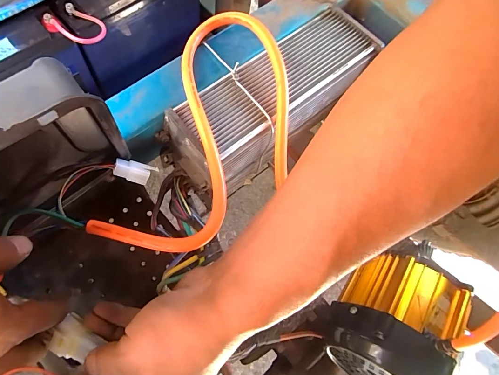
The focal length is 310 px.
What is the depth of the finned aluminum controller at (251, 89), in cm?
32.1
